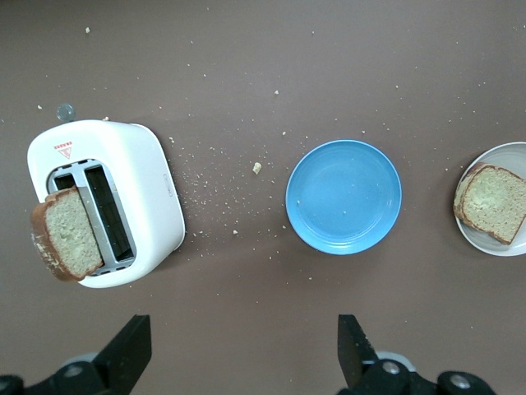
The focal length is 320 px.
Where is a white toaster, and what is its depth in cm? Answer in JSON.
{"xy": [145, 189], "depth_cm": 43.3}
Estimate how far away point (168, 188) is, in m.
0.523
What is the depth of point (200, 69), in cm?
53.3
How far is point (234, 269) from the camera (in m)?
0.588
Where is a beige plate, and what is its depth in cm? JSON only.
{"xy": [503, 157], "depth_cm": 54.5}
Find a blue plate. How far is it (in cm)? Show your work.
Location: (343, 196)
Endpoints: (302, 239), (385, 156)
Span in the image = sqrt((385 - 302)^2 + (239 - 156)^2) = 117 px
True span ≈ 19.8 cm
Distance = focal length * true span / span in the image = 320 * 19.8 / 117 = 54.2 cm
